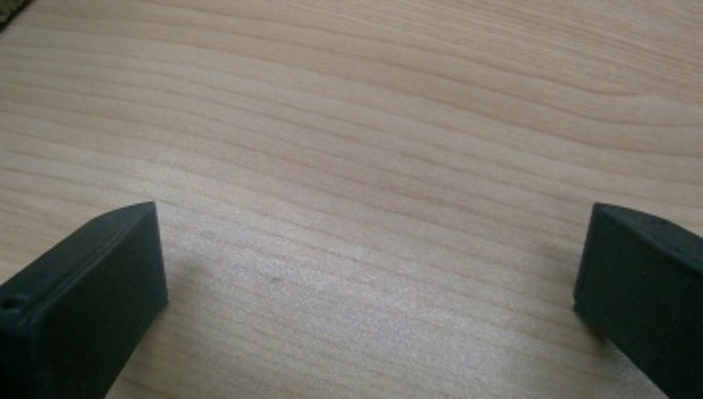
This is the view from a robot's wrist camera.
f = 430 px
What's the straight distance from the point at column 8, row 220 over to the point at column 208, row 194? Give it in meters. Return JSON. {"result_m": 0.049}
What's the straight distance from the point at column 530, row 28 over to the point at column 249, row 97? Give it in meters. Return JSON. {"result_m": 0.090}
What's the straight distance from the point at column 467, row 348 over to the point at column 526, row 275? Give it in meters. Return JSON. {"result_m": 0.023}
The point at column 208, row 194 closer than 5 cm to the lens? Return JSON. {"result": false}
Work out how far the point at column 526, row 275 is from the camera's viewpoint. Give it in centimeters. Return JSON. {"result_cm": 10.2}
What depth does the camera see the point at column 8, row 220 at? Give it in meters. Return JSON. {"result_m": 0.102}
